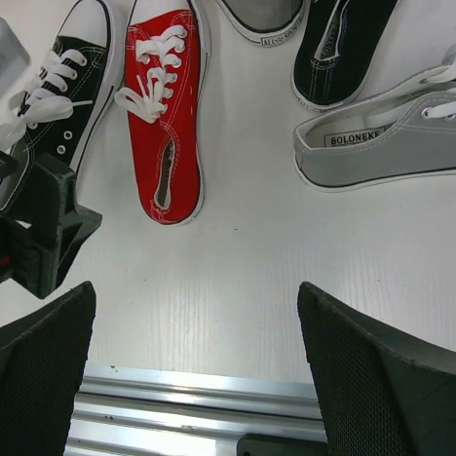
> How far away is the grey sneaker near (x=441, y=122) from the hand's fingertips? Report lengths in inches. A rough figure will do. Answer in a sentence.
The grey sneaker near (x=441, y=122) is located 9 in from the end effector's fingertips.
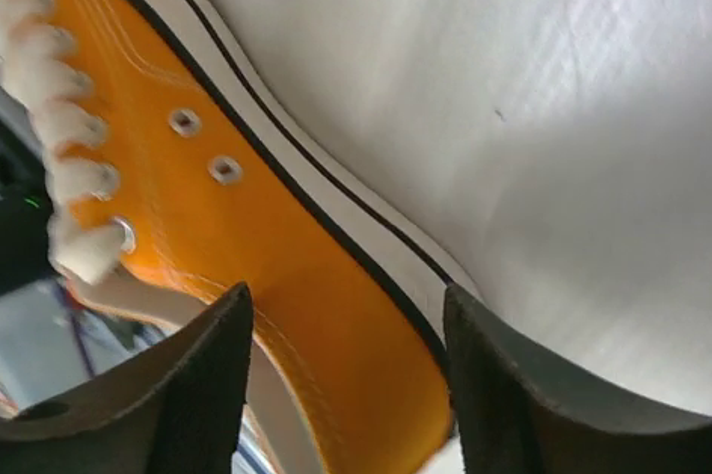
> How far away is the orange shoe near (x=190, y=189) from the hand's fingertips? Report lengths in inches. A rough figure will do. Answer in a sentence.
The orange shoe near (x=190, y=189) is located 2 in from the end effector's fingertips.
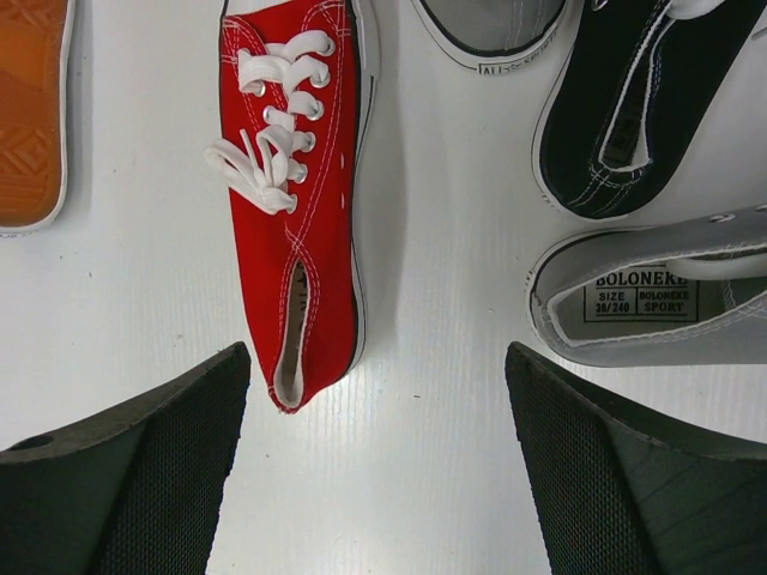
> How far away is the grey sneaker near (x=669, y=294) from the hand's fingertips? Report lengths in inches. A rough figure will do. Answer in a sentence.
The grey sneaker near (x=669, y=294) is located 6 in from the end effector's fingertips.
